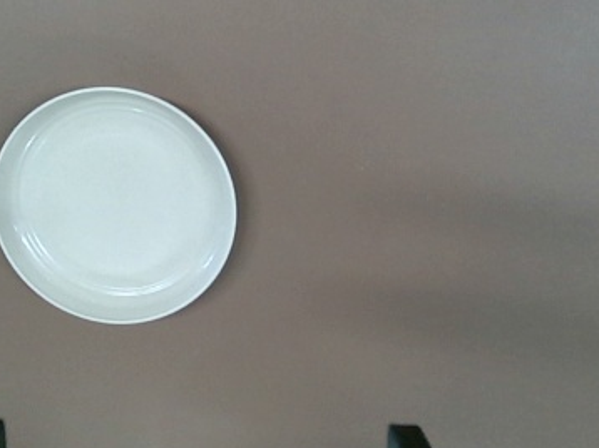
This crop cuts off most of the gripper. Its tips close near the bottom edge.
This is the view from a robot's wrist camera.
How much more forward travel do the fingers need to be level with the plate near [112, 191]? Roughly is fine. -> Still 38 centimetres.
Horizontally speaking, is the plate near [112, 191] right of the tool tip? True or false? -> False
